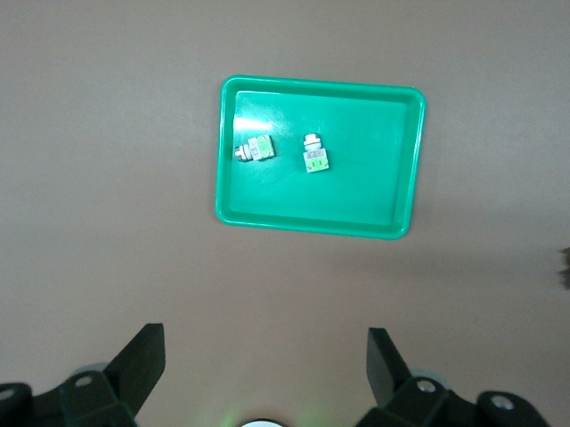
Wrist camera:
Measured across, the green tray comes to thirty-four centimetres.
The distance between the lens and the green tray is fifty-nine centimetres.
